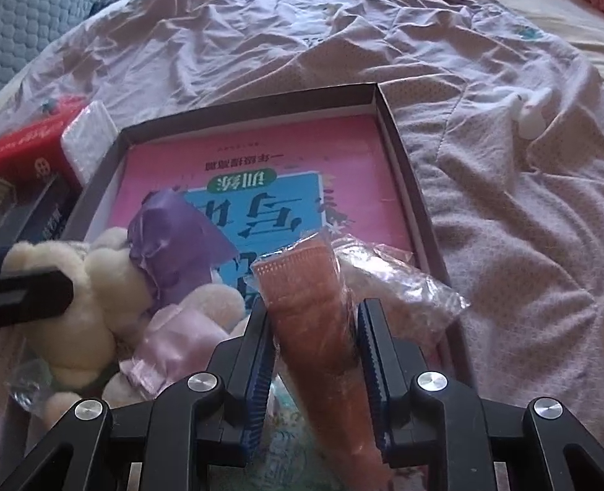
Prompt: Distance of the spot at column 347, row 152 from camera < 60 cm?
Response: yes

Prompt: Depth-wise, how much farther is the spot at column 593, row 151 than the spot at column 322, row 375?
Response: 11.1 cm behind.

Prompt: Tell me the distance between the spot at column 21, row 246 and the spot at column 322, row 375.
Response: The distance is about 12.9 cm.

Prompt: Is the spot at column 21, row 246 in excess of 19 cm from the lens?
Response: no

